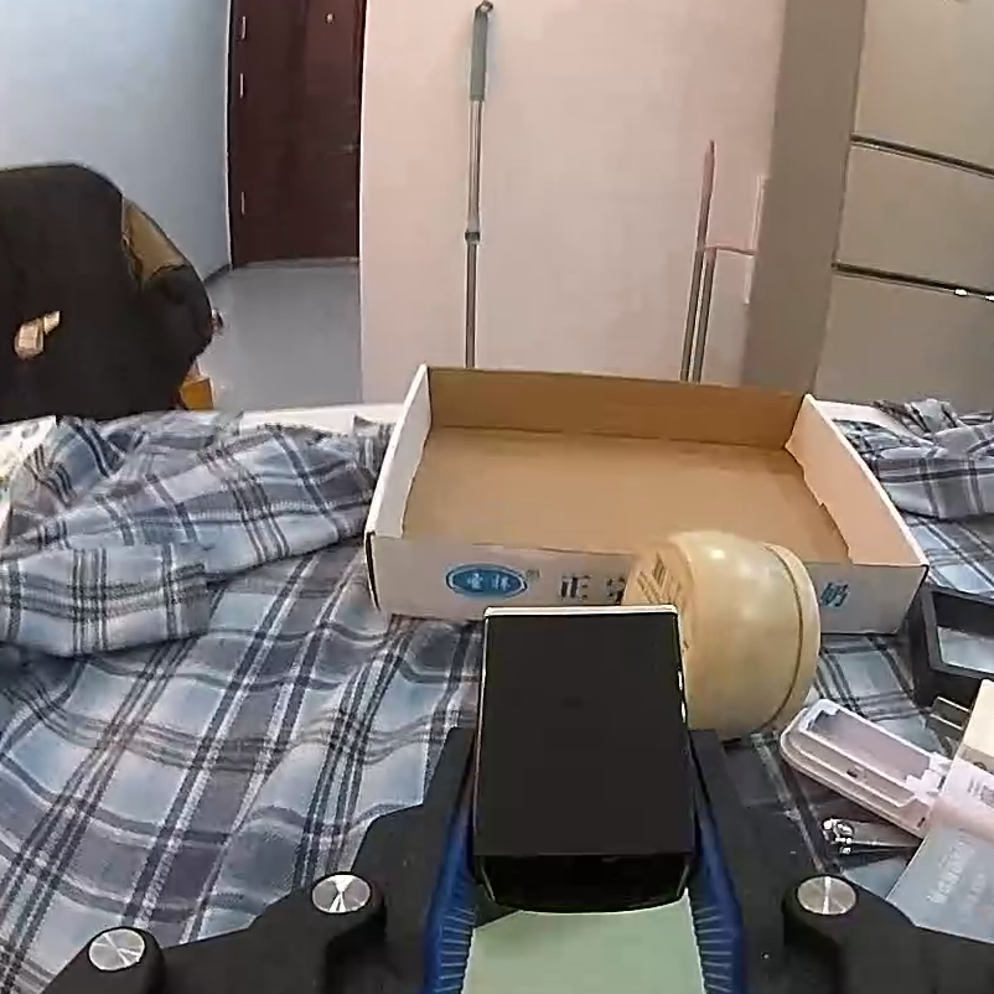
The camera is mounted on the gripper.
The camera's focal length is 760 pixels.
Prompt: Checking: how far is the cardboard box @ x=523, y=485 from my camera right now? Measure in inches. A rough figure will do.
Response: 16 in

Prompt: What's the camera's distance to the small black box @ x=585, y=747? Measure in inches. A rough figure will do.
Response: 4 in

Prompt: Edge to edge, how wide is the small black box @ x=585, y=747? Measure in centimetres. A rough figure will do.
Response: 3 cm

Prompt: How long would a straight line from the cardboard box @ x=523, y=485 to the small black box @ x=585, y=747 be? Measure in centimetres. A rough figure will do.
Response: 31 cm

